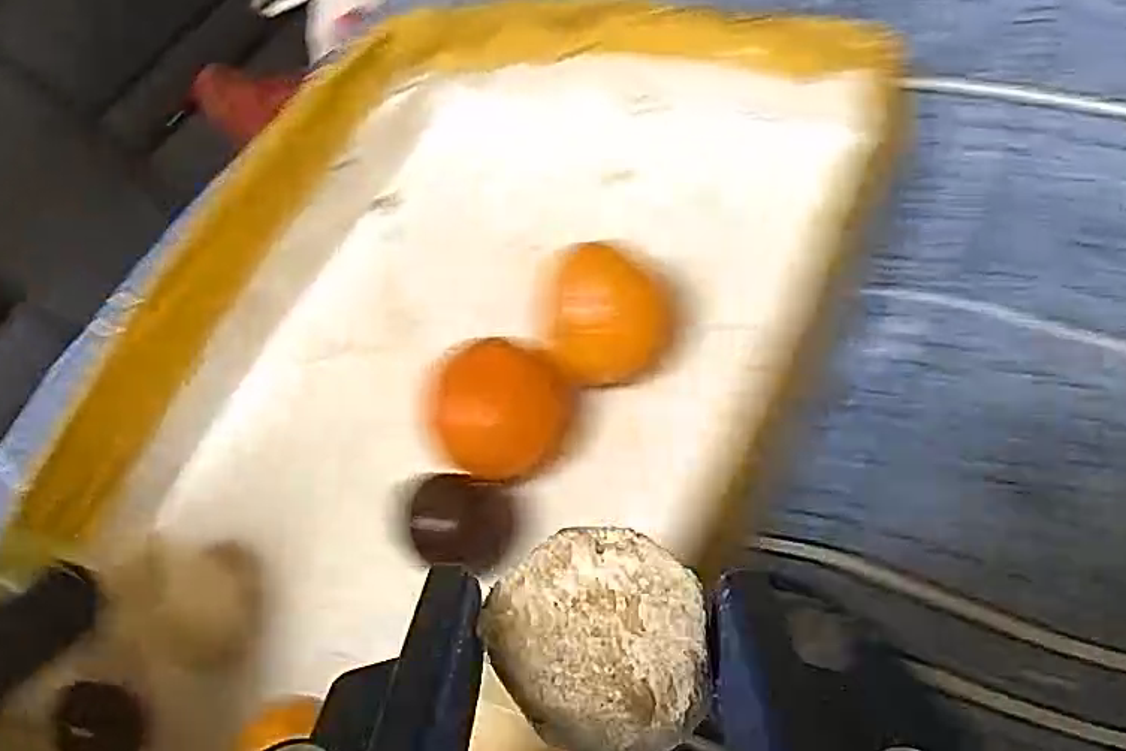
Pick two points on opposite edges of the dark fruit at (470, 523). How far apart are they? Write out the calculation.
Physical size ≈ 2.5 cm
Edges: (406, 510), (514, 533)
Size in pixels = √((514 − 406)² + (533 − 510)²) = 110 px
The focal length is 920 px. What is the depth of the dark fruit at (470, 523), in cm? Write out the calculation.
Depth = focal length × physical size / size in pixels = 920 × 2.5 / 110 = 20.9 cm
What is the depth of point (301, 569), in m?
0.238
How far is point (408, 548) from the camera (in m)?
0.208
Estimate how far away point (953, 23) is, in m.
0.265
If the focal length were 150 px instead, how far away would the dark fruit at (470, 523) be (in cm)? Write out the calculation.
Depth = focal length × physical size / size in pixels = 150 × 2.5 / 110 = 3.4 cm
